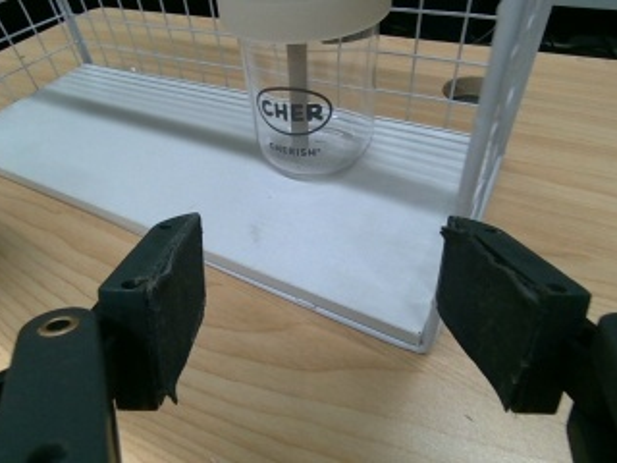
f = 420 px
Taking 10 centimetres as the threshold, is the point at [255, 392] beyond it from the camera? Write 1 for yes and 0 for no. 1
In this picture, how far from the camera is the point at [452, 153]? 26.0 centimetres
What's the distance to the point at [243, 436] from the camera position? 16.7 centimetres
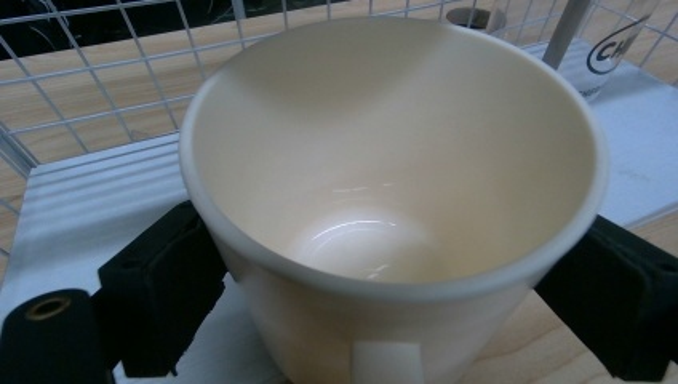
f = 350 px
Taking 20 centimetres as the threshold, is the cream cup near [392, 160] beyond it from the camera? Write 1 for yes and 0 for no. 0
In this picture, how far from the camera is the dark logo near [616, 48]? 16.6 centimetres
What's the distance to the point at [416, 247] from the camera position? 13.6 centimetres
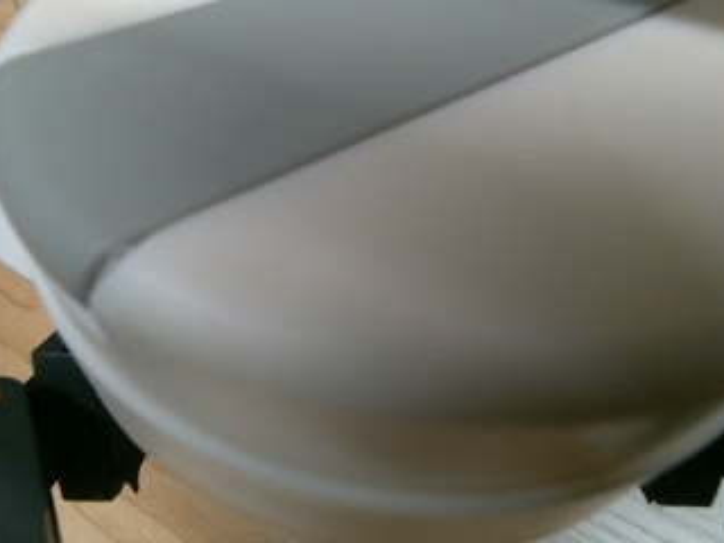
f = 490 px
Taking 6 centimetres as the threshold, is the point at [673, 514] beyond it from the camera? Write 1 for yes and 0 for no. 1
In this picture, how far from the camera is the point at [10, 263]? 17.9 centimetres
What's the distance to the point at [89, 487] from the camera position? 7.3 centimetres
